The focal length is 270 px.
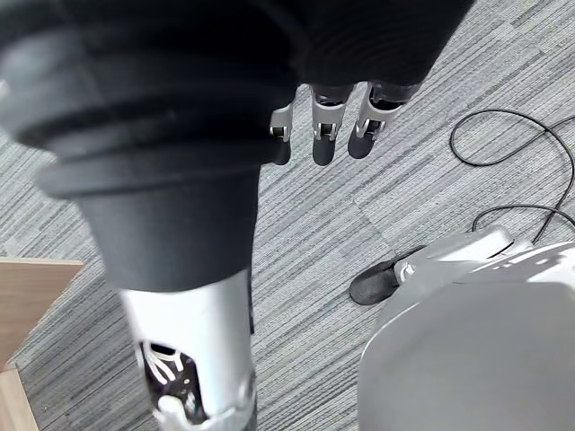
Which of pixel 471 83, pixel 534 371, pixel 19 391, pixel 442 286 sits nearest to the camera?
pixel 534 371

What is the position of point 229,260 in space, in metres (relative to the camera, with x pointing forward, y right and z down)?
(0.049, -0.009, 0.006)

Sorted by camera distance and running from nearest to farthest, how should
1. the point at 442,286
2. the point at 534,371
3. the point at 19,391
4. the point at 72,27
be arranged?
the point at 72,27
the point at 534,371
the point at 442,286
the point at 19,391

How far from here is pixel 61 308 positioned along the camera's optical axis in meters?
0.80

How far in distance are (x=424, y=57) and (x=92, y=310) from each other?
0.95 meters

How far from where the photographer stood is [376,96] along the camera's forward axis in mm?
105

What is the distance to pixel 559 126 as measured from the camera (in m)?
0.52

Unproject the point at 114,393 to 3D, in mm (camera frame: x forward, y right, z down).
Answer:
(713, -439, 445)

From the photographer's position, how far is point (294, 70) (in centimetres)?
5.0

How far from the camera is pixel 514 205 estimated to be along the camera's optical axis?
1.719ft

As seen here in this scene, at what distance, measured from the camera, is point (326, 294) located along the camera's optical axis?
60.1 centimetres

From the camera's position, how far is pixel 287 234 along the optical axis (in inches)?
25.11

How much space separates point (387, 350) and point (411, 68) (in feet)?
0.62

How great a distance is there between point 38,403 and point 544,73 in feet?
5.03

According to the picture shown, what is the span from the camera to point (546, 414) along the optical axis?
10.9 cm

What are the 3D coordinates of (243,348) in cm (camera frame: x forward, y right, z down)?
(5.3, -0.7, 2.4)

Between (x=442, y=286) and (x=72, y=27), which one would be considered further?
(x=442, y=286)

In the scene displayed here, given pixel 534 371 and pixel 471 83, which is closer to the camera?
pixel 534 371

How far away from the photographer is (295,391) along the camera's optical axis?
596 millimetres

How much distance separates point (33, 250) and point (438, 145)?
3.886ft

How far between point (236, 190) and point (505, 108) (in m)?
0.72

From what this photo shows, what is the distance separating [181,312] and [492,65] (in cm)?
78.0
